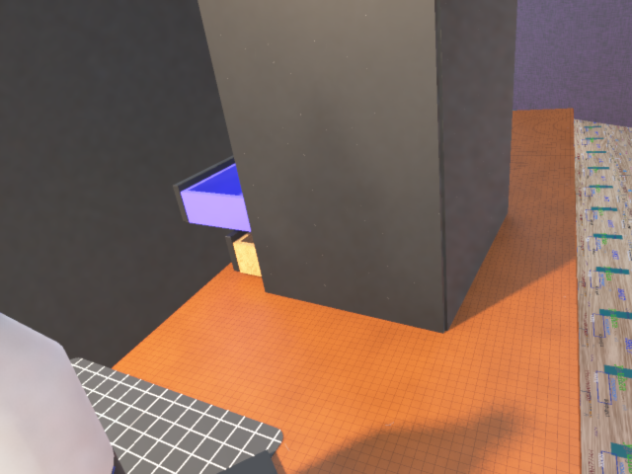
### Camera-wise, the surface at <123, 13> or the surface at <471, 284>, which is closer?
the surface at <471, 284>

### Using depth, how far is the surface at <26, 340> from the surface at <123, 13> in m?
approximately 0.916 metres

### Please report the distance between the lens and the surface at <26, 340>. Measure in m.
approximately 0.240 metres

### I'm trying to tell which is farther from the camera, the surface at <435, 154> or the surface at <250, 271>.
the surface at <250, 271>

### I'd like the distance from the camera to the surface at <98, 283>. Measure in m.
approximately 0.952 metres

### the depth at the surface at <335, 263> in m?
approximately 0.620 metres

